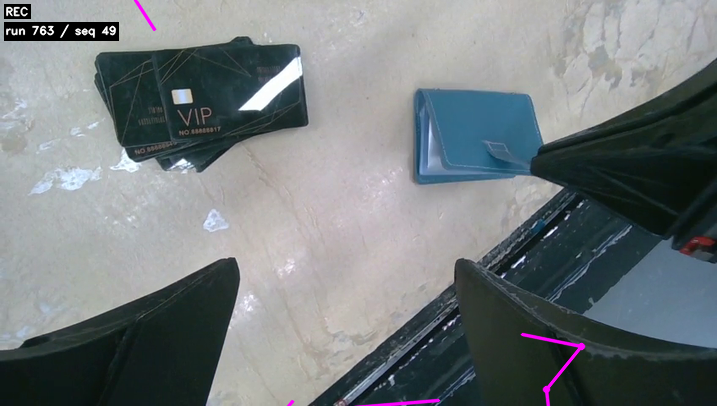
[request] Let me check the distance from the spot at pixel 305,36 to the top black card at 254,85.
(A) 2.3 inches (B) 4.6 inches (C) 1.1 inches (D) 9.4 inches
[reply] A
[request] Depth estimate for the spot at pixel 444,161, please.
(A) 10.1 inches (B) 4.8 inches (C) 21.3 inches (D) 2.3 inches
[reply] A
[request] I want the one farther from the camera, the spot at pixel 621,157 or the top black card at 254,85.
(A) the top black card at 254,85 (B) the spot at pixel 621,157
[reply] A
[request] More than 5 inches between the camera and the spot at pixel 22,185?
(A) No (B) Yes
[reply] B
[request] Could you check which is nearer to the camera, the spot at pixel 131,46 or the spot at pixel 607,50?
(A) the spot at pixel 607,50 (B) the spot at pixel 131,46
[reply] B
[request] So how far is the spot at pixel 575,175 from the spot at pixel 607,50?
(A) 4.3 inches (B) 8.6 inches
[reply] B
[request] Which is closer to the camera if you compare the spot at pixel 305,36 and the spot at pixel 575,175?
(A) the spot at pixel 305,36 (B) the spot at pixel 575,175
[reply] B
